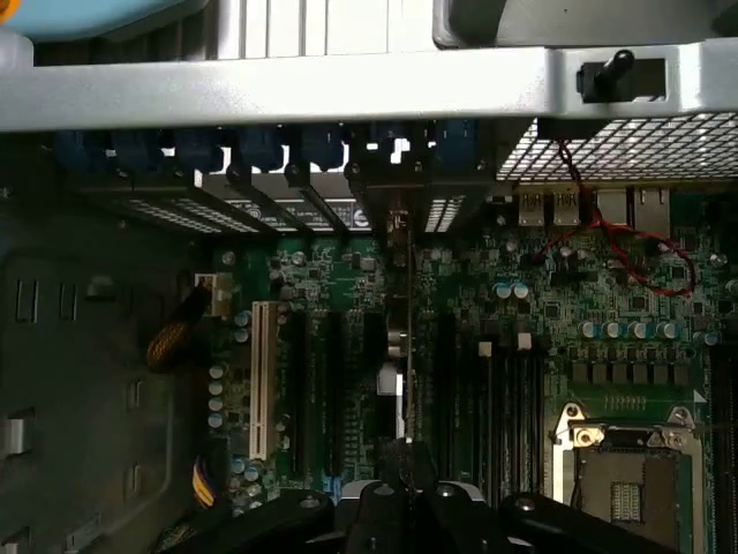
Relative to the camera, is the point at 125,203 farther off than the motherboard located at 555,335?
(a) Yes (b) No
b
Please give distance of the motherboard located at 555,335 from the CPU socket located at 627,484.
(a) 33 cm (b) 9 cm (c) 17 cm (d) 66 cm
b
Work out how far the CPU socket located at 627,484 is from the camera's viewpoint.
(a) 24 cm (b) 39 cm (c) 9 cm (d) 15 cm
a
